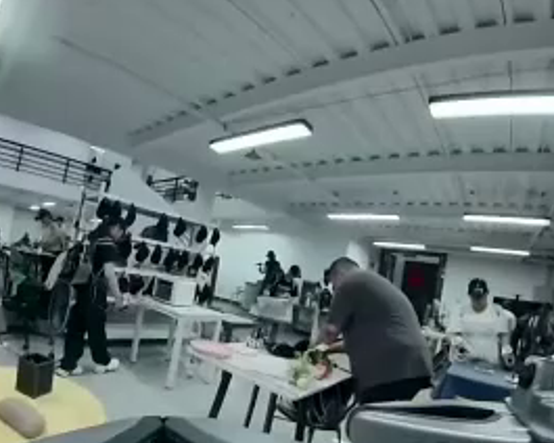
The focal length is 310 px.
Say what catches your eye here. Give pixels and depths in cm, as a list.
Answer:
- case [17, 416]: 50.0 cm

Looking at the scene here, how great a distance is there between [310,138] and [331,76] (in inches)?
56.55

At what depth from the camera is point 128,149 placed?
4.031m

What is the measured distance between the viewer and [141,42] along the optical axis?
2.243 metres

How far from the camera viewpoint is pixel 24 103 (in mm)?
2884

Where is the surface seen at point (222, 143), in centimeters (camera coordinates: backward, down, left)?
(-333.4, -84.1, 54.6)

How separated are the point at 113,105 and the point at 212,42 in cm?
165.0

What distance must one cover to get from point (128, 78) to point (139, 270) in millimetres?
2133

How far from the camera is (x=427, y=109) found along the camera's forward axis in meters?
2.939

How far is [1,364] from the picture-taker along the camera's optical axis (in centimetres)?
185.8

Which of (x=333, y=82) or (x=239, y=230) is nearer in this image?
(x=333, y=82)

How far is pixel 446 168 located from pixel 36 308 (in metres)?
4.922

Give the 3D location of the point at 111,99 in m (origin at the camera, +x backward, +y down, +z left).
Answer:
(-3.084, -1.419, 1.723)

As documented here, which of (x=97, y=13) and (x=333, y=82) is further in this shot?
(x=333, y=82)

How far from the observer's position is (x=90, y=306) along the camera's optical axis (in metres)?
2.420

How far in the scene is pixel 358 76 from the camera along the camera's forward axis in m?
2.342

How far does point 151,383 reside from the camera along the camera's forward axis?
2627mm
